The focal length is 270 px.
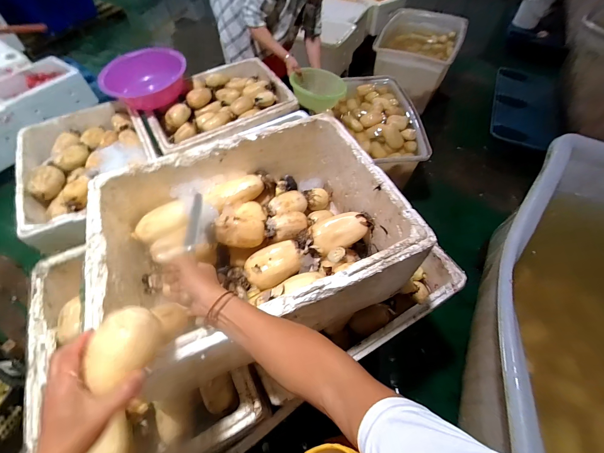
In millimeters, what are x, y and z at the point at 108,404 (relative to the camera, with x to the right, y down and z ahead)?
(-208, 192, 300)

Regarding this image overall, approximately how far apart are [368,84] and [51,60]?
83.73 inches

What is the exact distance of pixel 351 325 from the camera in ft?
2.375

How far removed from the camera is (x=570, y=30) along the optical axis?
4.938 feet

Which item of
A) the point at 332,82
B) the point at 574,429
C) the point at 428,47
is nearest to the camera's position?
the point at 574,429

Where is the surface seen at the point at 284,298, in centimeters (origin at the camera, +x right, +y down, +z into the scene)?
(-2.6, 11.4, 43.6)

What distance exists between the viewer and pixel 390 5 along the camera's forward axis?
1820 mm

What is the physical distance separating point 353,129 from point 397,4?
1146mm

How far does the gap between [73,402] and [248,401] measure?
0.365m

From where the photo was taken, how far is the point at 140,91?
113.7 cm

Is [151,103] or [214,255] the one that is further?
[151,103]

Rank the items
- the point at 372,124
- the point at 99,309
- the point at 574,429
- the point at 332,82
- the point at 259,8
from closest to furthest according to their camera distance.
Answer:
the point at 99,309
the point at 574,429
the point at 259,8
the point at 332,82
the point at 372,124

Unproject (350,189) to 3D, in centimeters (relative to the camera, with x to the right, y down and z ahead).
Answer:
(12.4, -9.3, 68.7)

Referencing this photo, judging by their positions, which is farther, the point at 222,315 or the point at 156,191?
the point at 156,191

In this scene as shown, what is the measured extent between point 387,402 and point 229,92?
1.266 metres

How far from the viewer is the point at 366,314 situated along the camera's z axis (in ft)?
2.350

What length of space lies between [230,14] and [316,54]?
41.2 centimetres

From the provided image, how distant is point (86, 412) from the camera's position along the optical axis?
291 millimetres

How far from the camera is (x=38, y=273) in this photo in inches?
29.71

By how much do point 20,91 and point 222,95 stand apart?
5.397ft

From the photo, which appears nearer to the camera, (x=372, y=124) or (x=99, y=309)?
(x=99, y=309)

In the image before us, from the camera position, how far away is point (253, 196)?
2.314 feet

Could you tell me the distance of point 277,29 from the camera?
1184mm
